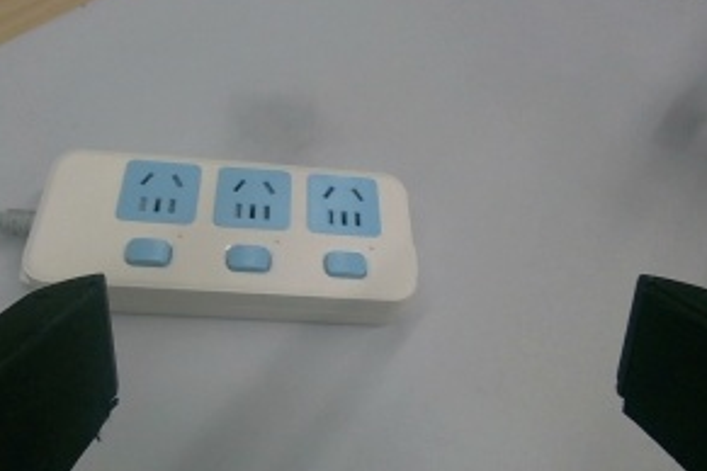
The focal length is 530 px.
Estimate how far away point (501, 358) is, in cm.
25.3
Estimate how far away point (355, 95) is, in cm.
33.0
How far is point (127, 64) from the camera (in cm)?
31.7
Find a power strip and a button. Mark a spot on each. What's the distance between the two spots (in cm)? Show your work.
Power strip: pixel (217, 239), depth ≈ 23.0 cm
Button: pixel (346, 263), depth ≈ 23.1 cm
Difference across the image ≈ 5.7 cm
Depth difference = 23.1 - 23.0 = 0.1 cm
Straight-line distance = √(difference across the image² + depth difference²) = √(5.7² + 0.1²) = 5.7 cm
